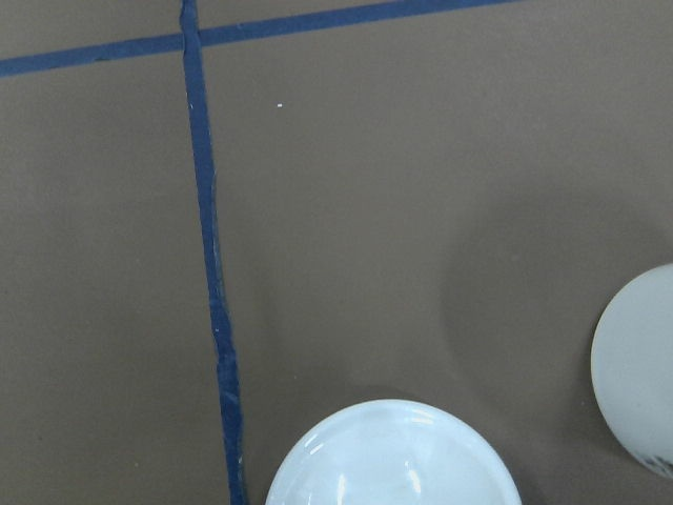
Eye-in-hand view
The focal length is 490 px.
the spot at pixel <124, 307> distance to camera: 233 mm
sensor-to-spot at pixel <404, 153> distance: 236 mm
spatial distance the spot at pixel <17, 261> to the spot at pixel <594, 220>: 278 mm
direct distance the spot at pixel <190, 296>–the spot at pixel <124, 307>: 32 mm
